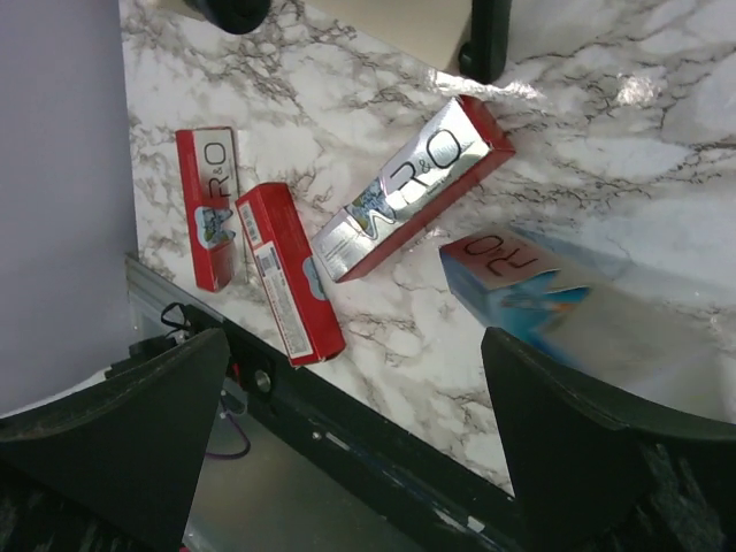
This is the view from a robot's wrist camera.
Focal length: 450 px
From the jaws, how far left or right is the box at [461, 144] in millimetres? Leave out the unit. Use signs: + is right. 68
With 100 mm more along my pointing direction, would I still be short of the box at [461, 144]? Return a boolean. true
